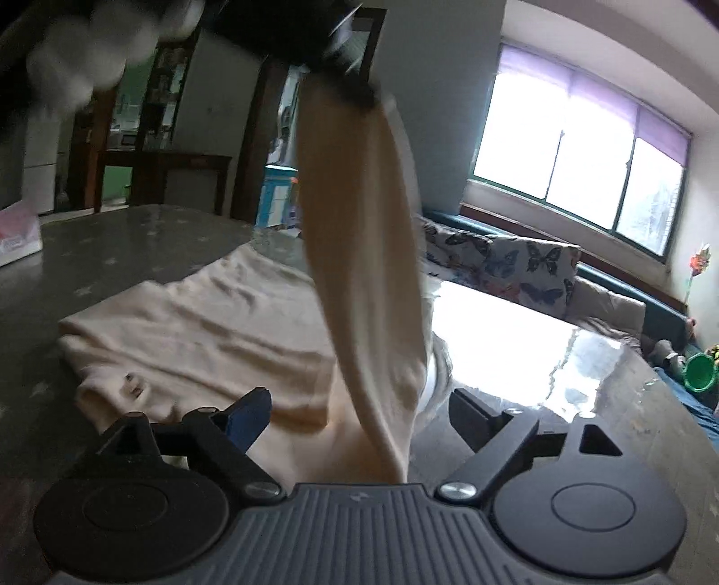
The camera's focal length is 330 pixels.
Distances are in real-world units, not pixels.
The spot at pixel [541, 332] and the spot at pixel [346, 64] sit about 18.6 inches from each other.
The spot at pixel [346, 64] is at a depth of 5.4 inches.
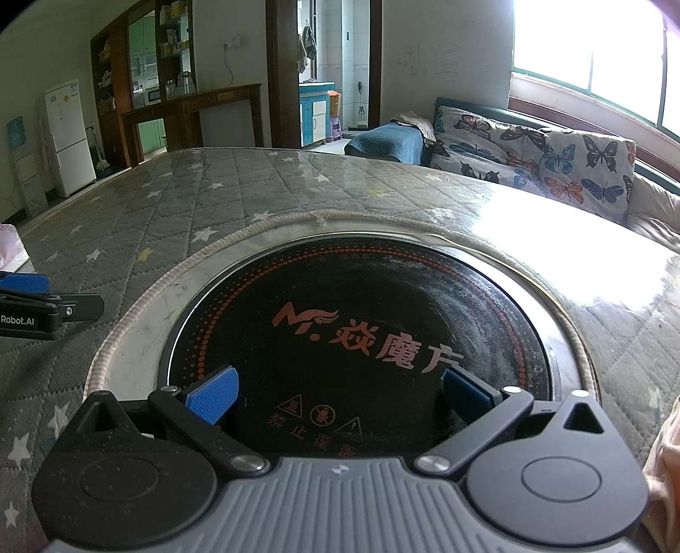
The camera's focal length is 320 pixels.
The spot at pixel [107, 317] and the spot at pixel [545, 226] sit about 16.6 inches from each other.
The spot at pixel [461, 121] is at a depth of 54.3 inches.
